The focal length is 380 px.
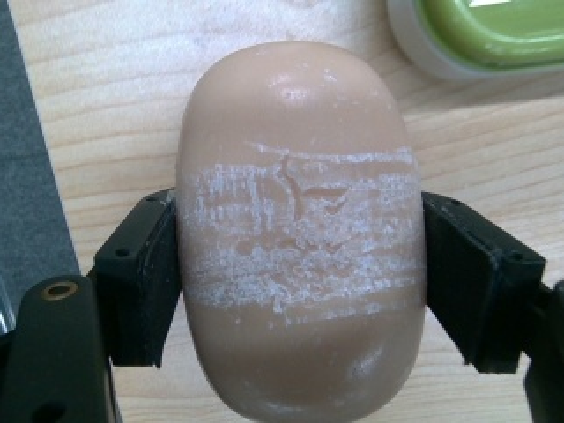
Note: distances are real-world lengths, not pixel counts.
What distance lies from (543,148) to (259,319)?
0.11 metres

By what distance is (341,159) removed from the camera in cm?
7.9

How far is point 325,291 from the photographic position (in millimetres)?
76

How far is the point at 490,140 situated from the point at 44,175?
34.41 inches

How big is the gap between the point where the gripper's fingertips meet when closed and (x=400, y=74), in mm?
61

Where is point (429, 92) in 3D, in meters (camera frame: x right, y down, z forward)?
(0.046, -0.037, 0.122)

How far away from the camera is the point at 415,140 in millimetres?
126

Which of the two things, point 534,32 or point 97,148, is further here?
point 97,148

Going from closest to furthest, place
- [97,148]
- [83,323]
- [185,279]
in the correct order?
[83,323] → [185,279] → [97,148]

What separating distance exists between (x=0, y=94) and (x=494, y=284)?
95.6cm

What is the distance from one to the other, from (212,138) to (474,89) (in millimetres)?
89

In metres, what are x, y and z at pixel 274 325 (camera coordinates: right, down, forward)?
(-0.002, 0.022, 0.076)

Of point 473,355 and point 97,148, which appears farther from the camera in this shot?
point 97,148

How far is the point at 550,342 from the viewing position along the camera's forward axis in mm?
68

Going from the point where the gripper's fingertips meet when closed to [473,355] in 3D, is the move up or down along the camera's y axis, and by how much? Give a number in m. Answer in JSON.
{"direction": "down", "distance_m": 0.021}

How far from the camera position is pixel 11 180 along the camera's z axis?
0.79 m

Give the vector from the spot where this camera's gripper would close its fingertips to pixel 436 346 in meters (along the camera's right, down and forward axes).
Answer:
(0.053, 0.042, 0.029)

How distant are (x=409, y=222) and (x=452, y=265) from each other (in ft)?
0.04

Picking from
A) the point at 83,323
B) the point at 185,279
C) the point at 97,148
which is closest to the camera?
the point at 83,323

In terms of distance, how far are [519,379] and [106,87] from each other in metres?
0.18

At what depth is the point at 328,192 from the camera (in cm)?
7.8

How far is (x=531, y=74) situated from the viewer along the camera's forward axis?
0.12 meters

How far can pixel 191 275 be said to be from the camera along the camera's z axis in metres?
0.08

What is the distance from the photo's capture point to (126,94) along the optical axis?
12.1 cm

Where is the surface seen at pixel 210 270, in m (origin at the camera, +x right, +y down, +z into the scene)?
(-0.015, 0.012, 0.077)

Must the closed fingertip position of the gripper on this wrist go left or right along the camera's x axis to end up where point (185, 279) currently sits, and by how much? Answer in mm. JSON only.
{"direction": "left", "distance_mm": 23}
